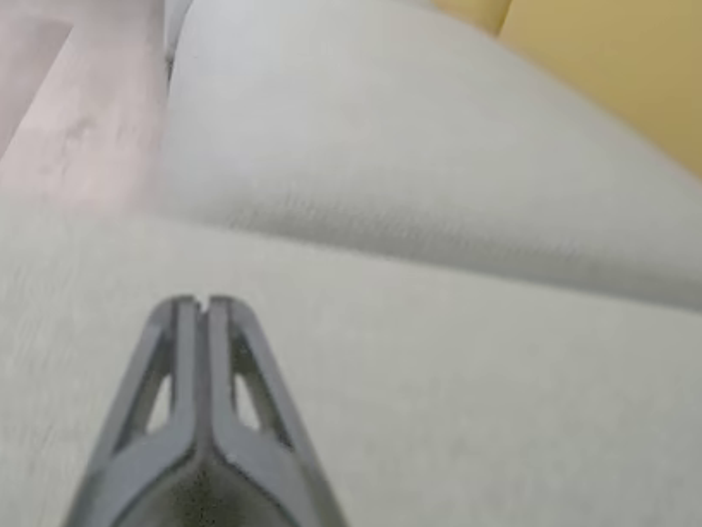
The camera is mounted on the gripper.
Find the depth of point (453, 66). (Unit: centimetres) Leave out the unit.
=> 109
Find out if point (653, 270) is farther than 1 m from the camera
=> No
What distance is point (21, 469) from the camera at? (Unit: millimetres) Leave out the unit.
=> 227
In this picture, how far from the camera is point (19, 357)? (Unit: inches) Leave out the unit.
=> 11
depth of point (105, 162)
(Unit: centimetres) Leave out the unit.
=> 144
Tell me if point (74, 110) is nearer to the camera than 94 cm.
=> No
